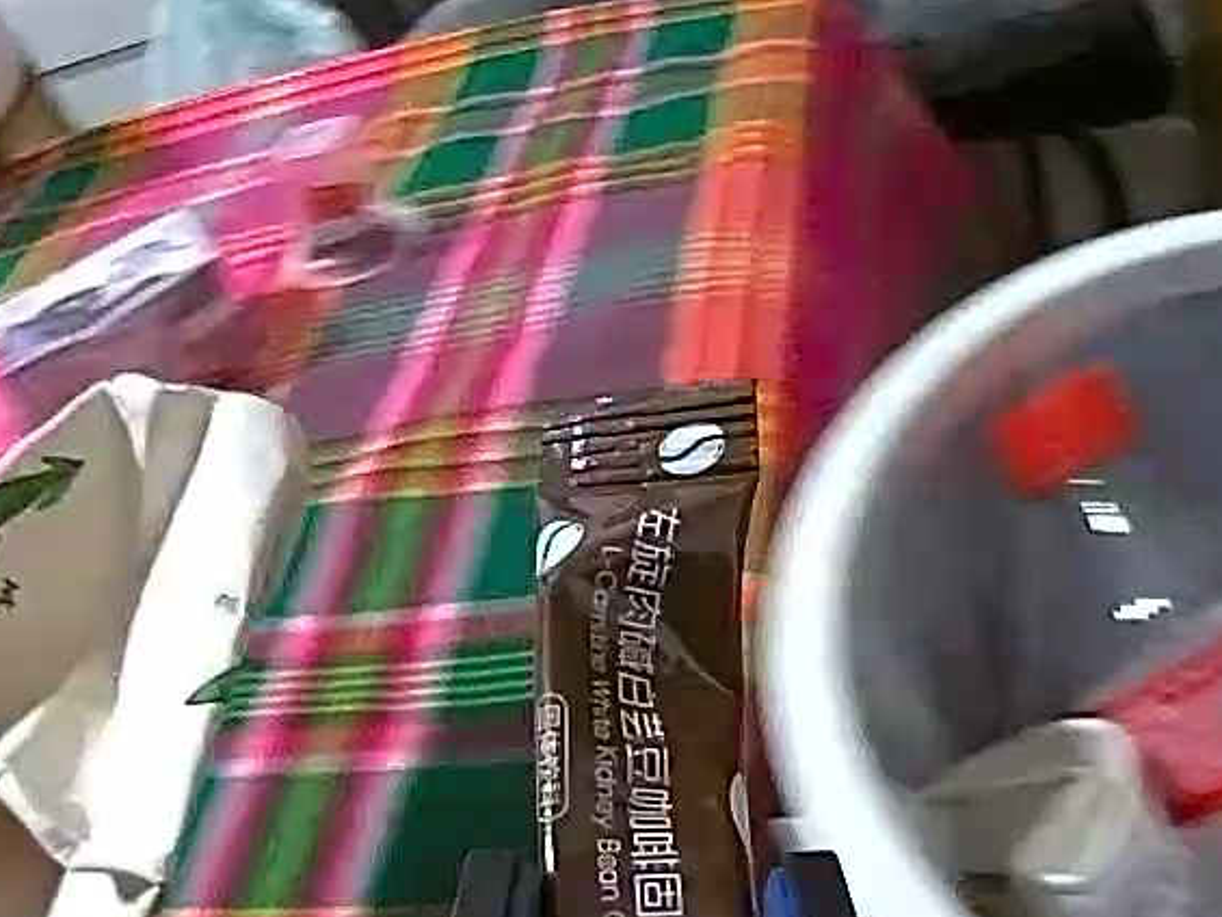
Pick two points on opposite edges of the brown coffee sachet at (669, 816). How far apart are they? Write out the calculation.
True size: about 2.0 cm
Opposite edges: (535, 816), (745, 816)
Size in pixels = 745 - 535 = 210 px
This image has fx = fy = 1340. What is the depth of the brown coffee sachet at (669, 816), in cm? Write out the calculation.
Distance from the camera = focal length * true size / size in pixels = 1340 * 2.0 / 210 = 12.8 cm
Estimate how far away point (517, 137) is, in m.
0.432
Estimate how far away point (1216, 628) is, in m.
0.240
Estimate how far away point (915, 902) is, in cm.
18.3
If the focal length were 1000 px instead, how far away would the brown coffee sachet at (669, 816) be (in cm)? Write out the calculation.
Distance from the camera = focal length * true size / size in pixels = 1000 * 2.0 / 210 = 9.5 cm
